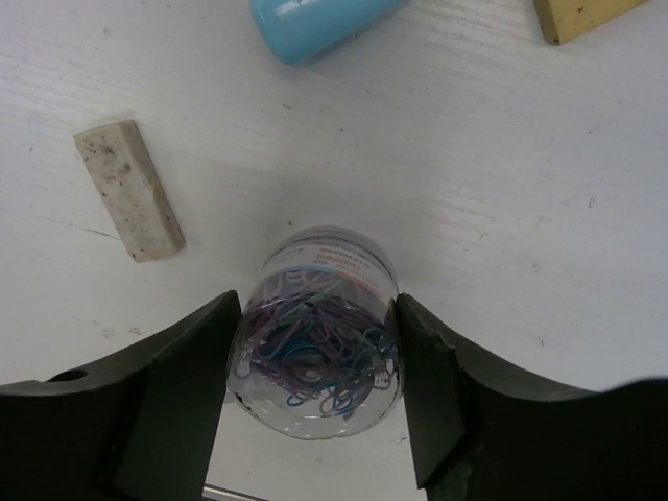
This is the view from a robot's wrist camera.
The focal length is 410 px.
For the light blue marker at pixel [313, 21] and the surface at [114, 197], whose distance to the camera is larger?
the surface at [114, 197]
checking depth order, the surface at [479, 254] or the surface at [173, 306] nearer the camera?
the surface at [479, 254]
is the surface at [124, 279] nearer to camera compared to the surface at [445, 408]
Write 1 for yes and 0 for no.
0
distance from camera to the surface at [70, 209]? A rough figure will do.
approximately 7 in
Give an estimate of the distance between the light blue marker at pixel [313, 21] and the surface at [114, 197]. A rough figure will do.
approximately 4 in
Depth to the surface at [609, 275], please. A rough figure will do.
approximately 6 in
